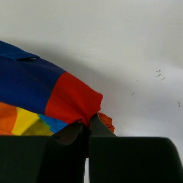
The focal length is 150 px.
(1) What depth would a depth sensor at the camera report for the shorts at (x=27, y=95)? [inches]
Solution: 4.8
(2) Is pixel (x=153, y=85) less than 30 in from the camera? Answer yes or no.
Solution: yes
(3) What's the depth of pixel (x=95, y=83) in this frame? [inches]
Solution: 16.2
